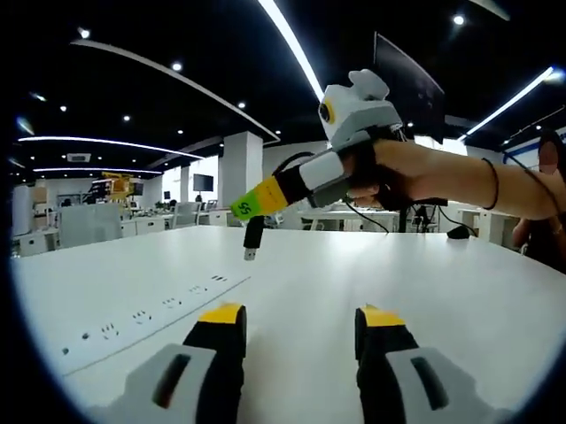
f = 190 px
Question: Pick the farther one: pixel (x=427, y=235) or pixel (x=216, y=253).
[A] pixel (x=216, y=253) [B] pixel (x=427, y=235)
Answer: [B] pixel (x=427, y=235)

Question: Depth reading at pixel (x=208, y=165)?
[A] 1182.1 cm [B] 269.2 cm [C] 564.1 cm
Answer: [C] 564.1 cm

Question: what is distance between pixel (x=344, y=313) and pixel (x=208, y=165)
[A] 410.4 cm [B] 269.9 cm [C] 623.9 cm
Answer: [C] 623.9 cm

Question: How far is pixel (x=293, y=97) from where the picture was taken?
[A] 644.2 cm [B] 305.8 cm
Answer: [B] 305.8 cm

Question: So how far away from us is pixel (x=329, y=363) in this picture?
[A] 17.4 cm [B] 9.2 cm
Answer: [B] 9.2 cm

